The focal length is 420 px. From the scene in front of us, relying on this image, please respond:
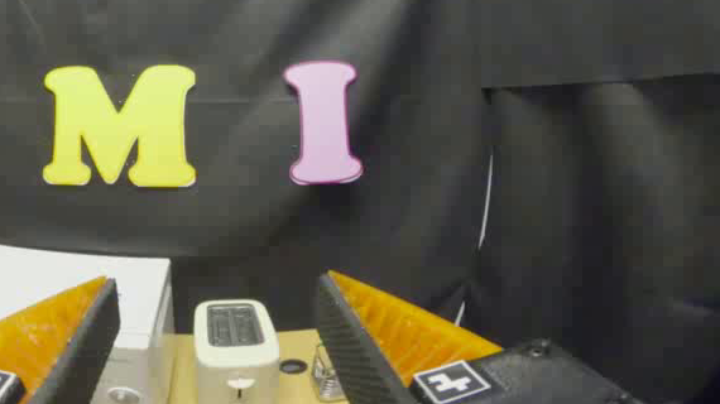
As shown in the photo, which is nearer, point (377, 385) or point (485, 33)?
point (377, 385)

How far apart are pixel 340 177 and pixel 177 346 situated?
555 millimetres

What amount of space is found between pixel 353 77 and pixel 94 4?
643 mm

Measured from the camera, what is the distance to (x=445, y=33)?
948 millimetres

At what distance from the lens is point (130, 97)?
2.467ft

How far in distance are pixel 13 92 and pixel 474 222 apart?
1.21 metres

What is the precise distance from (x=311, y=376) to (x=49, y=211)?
0.70m

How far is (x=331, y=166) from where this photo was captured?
0.92 meters

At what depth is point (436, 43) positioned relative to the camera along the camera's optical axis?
37.25 inches

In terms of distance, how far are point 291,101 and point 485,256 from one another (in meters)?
0.70

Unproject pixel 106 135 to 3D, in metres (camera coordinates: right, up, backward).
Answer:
(-0.551, 0.154, -0.742)

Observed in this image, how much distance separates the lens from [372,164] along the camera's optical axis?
3.164 feet

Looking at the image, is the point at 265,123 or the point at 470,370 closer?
the point at 470,370

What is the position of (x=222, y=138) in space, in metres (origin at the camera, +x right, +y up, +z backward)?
(-0.302, 0.159, -0.840)

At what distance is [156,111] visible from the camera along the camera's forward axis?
30.78 inches

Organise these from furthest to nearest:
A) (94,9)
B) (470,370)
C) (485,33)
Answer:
(485,33), (94,9), (470,370)

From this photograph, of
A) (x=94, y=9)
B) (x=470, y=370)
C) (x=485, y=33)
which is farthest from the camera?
(x=485, y=33)

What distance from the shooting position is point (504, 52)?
0.91m

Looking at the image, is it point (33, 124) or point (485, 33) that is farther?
point (485, 33)

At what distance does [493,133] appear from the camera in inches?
39.72

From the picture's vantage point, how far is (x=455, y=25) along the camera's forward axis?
950mm

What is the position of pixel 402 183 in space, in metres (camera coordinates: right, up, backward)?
(0.106, 0.047, -0.999)

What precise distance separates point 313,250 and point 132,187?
18.03 inches
